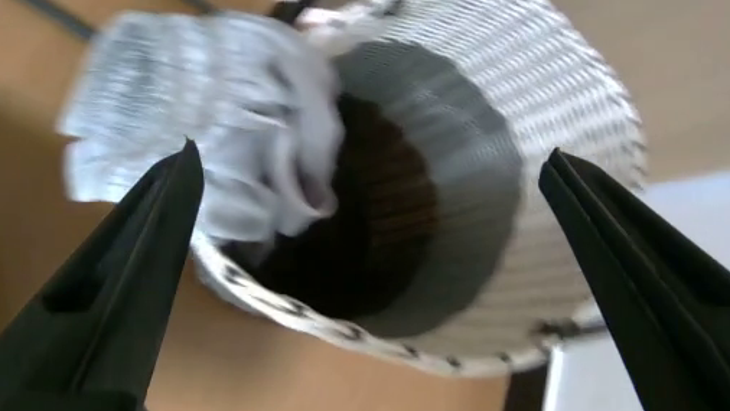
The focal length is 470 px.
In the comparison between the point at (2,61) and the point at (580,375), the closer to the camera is the point at (2,61).
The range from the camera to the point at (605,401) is 34.2 in.
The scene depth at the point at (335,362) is 29.9 in.
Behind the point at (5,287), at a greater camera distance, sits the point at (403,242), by 8.9 in.
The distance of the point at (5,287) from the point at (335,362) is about 18.6 in.
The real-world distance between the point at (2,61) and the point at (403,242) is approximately 24.6 in.
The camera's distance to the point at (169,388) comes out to 24.7 in.
